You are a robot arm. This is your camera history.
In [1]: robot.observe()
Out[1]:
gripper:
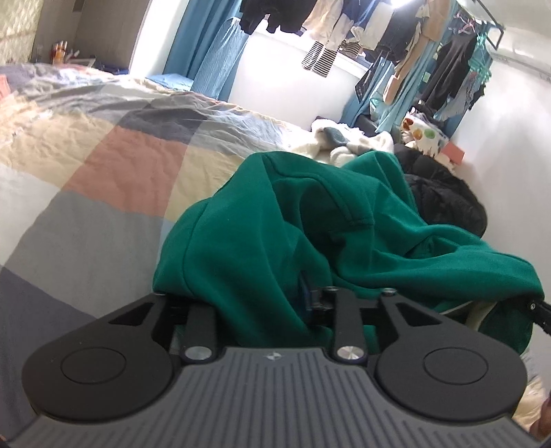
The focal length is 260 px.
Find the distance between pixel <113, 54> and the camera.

Approximately 1014 mm

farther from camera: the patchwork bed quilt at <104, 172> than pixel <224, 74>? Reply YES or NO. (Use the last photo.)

NO

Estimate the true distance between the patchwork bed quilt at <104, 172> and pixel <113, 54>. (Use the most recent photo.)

Approximately 1238 mm

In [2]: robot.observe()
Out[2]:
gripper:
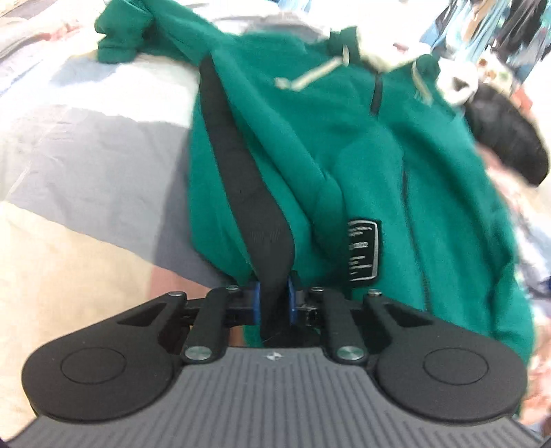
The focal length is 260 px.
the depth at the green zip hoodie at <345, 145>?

Approximately 268 mm

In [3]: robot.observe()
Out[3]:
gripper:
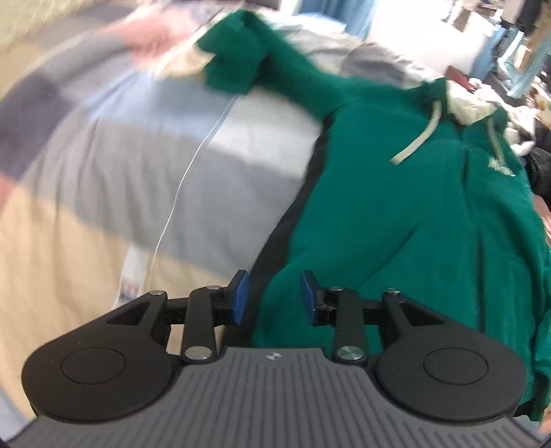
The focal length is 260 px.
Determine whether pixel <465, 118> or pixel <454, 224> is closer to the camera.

Pixel <454, 224>

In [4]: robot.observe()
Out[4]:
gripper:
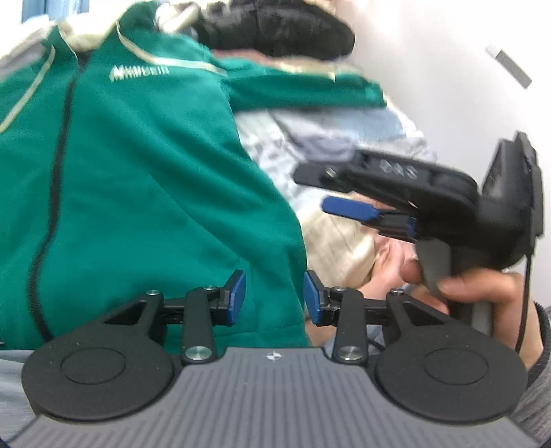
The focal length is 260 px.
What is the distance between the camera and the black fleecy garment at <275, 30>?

Approximately 566 mm

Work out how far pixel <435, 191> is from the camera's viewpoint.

Approximately 115 mm

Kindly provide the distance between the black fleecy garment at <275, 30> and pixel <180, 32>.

Approximately 270 mm

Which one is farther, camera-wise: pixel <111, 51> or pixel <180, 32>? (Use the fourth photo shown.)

Pixel <180, 32>

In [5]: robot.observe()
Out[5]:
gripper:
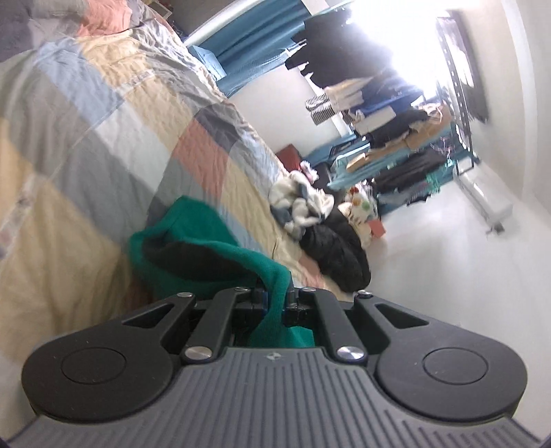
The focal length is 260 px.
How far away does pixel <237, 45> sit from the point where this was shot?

Approximately 2015 mm

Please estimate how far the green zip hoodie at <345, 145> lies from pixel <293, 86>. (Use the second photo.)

Approximately 123 mm

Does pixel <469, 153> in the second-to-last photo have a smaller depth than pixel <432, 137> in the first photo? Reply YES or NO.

YES

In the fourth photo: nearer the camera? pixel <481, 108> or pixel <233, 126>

Pixel <233, 126>

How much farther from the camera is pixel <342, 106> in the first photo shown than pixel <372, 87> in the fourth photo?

1716 mm

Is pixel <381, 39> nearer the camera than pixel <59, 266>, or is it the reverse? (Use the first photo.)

Pixel <59, 266>

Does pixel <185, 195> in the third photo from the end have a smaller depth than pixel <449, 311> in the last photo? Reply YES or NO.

YES

